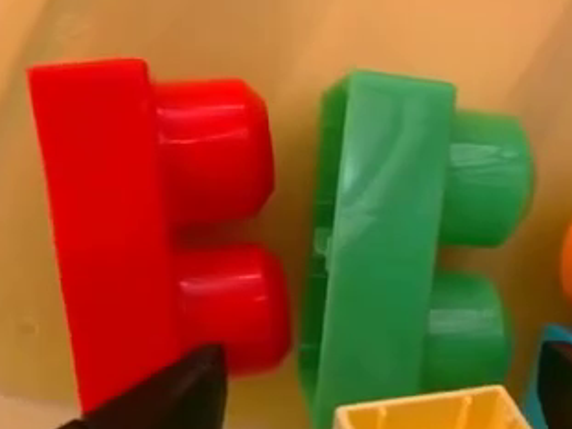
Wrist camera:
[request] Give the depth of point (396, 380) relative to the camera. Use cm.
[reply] 10.4 cm
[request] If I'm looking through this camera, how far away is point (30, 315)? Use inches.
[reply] 5.5 in
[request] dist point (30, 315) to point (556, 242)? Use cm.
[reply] 12.3 cm
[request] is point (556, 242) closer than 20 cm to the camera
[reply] Yes
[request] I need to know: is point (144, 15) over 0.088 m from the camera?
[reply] Yes
